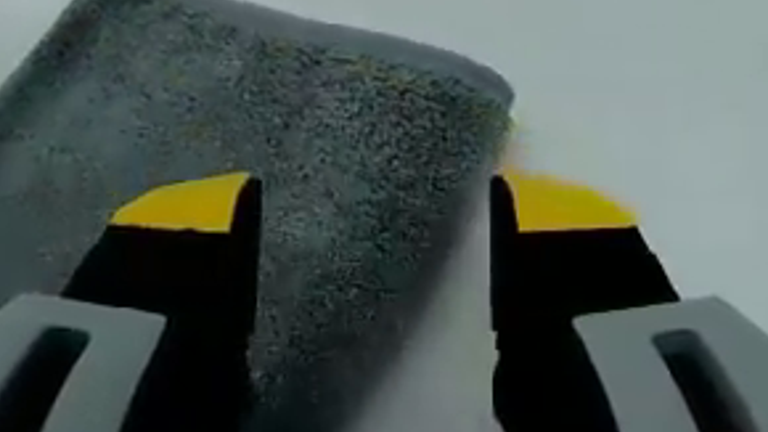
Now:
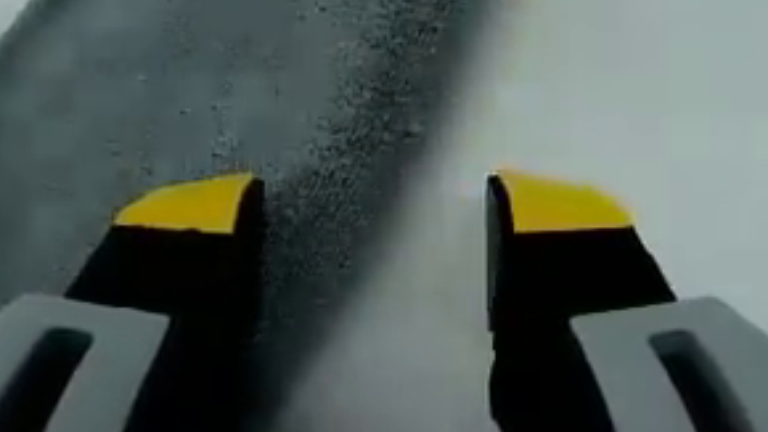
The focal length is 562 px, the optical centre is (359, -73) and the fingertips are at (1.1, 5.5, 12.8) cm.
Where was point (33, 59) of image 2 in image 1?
[12, 146]
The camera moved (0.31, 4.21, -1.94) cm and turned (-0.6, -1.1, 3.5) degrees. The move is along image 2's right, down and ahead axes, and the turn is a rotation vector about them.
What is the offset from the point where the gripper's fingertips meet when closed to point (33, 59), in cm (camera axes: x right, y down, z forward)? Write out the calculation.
Same point in image 1: (12, 146)
Lens distortion: too large to triangulate
Depth by eye ≈ 19.6 cm
Right of the camera ≈ -13.3 cm
Down from the camera ≈ 5.4 cm
From the fingertips = (right, down, depth) − fingertips = (-13.3, 5.4, 19.6) − (1.1, 5.5, 12.8) = (-14.4, -0.1, 6.8) cm
Would the fingertips close on that exact spot? no
